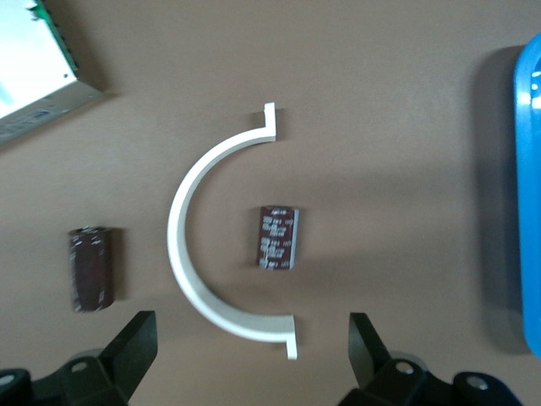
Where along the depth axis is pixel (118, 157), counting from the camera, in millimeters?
Close to 264 mm.

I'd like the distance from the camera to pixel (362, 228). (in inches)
10.9 in from the camera.

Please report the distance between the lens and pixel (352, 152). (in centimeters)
The camera is 26.9 cm from pixel (352, 152).

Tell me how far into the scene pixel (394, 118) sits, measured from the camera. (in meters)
Pixel (394, 118) sits about 0.267 m away.

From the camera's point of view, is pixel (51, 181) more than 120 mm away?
Yes.

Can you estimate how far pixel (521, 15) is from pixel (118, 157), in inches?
Around 13.5 in, point to point.

